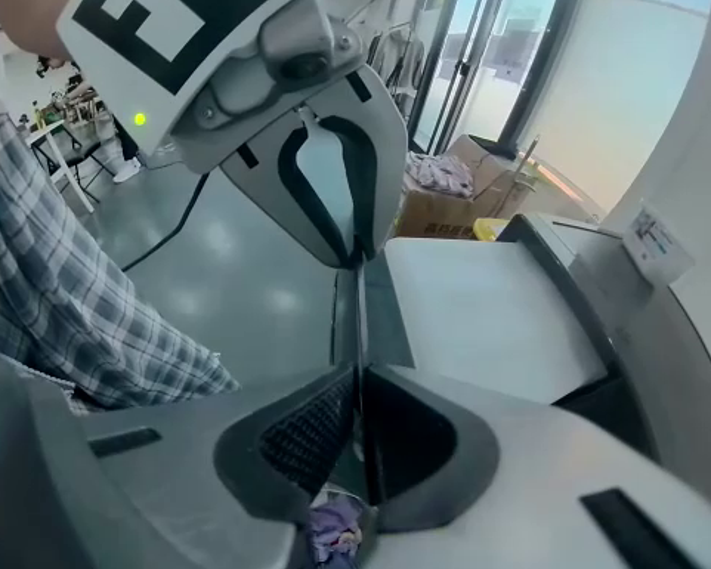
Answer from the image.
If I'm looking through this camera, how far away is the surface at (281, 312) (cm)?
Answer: ~101.6 cm
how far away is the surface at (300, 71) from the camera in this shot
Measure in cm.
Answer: ~6.6 cm
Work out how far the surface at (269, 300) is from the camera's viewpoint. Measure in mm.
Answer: ~1037 mm
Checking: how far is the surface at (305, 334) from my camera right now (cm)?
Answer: ~98.4 cm
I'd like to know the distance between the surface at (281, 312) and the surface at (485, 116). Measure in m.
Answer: ~2.206 m
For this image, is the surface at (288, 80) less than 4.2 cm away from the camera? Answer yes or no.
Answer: no
